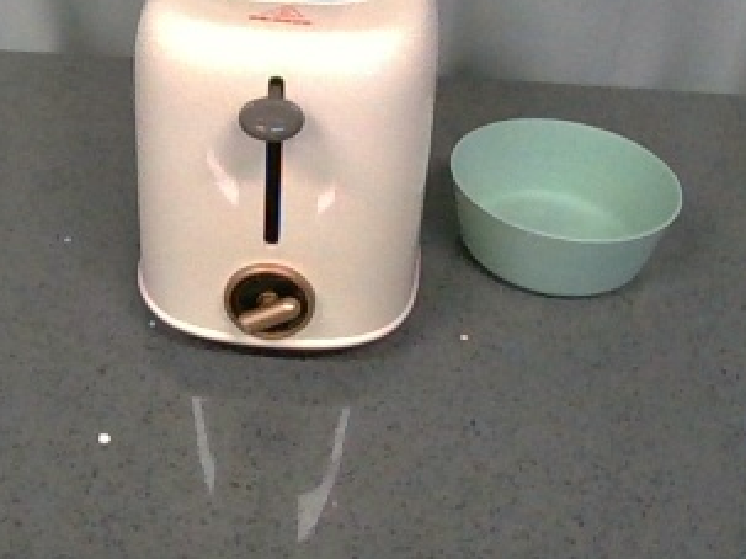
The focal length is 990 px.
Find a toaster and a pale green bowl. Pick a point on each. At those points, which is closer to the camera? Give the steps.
Toaster: pixel (284, 102), depth ≈ 36.3 cm
Pale green bowl: pixel (569, 205), depth ≈ 56.4 cm
Comparison: 36.3 < 56.4
Closer to the camera: toaster
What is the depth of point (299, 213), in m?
0.398
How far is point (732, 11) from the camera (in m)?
0.684
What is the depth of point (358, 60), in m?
0.371
